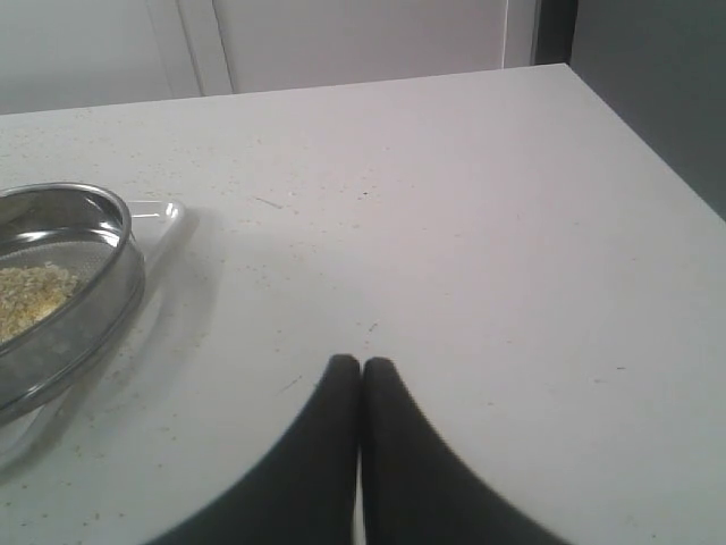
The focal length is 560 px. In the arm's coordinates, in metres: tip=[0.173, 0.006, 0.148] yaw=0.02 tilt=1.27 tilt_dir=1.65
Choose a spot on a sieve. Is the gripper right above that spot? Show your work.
Sieve: pixel (72, 227)
Going straight down, the gripper lands: below the picture
Error right in the picture ≈ -0.250 m
Error up in the picture ≈ 0.290 m
Picture right, in the arm's axes = (cos(yaw), sin(yaw)) = (cos(0.02), sin(0.02)) = (1.000, 0.020)
Picture up, in the arm's axes = (-sin(yaw), cos(yaw)) = (-0.020, 1.000)
Move = error right × picture right + error up × picture up = -0.250 × (1.000, 0.020) + 0.290 × (-0.020, 1.000) = (-0.256, 0.285) m
New position = tip + move = (0.173, 0.006) + (-0.256, 0.285) = (-0.083, 0.291) m
Length of the move = √((-0.256)² + 0.285²) = 0.383 m
Lined up (within 0.02 m)? 0.383 ≥ 0.02, so no
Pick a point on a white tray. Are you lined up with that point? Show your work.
White tray: pixel (157, 218)
Going straight down, the gripper lands: below the picture
Error right in the picture ≈ -0.192 m
Error up in the picture ≈ 0.311 m
Picture right, in the arm's axes = (cos(yaw), sin(yaw)) = (cos(0.02), sin(0.02)) = (1.000, 0.020)
Picture up, in the arm's axes = (-sin(yaw), cos(yaw)) = (-0.020, 1.000)
Move = error right × picture right + error up × picture up = -0.192 × (1.000, 0.020) + 0.311 × (-0.020, 1.000) = (-0.198, 0.307) m
New position = tip + move = (0.173, 0.006) + (-0.198, 0.307) = (-0.025, 0.313) m
Length of the move = √((-0.198)² + 0.307²) = 0.365 m
Lined up (within 0.02 m)? 0.365 ≥ 0.02, so no
